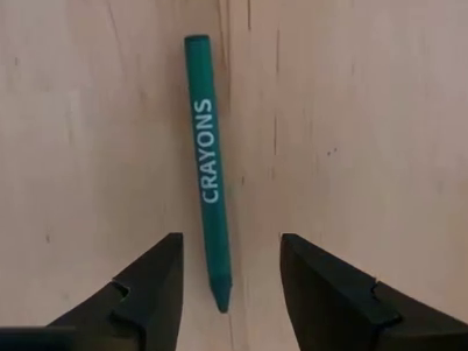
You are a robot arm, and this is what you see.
### Does the ray from the fingers go within 30 mm of the teal-green crayon at 208,192? Write 1 for yes and 0 for no.
1

